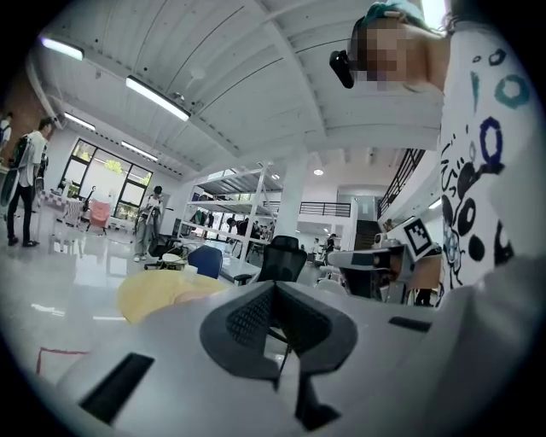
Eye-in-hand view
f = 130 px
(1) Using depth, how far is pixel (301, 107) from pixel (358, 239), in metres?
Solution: Approx. 3.20 m
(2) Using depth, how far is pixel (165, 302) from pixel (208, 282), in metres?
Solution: Approx. 0.34 m
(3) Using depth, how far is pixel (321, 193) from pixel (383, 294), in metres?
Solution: Approx. 8.21 m
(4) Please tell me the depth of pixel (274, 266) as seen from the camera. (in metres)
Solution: Approx. 1.47 m
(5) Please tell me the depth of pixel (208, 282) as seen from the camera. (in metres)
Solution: Approx. 0.70 m
